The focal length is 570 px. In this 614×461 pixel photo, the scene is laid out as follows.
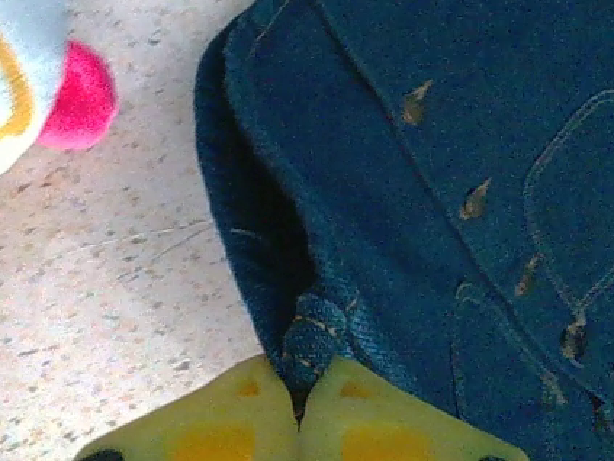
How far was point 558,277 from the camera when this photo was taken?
1.283ft

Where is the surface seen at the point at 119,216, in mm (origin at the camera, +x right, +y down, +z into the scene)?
(-81, -6, 242)

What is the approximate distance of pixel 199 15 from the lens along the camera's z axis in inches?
9.71

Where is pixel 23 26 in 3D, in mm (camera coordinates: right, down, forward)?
(-81, -58, 155)

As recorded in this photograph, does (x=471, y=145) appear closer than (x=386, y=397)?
No

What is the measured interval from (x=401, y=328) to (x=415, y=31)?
0.523ft

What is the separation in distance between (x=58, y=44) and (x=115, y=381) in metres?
0.15

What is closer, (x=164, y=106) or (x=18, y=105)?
(x=18, y=105)

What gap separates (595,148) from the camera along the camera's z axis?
1.310 ft

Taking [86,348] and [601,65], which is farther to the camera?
[601,65]

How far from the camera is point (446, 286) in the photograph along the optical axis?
333 mm

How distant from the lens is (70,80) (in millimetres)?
188

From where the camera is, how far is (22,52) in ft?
0.51

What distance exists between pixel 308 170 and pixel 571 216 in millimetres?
218

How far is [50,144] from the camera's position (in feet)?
0.64

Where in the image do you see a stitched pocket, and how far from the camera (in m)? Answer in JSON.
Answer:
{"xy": [595, 189], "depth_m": 0.405}

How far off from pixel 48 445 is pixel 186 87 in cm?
16.5

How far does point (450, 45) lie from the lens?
31.3 cm
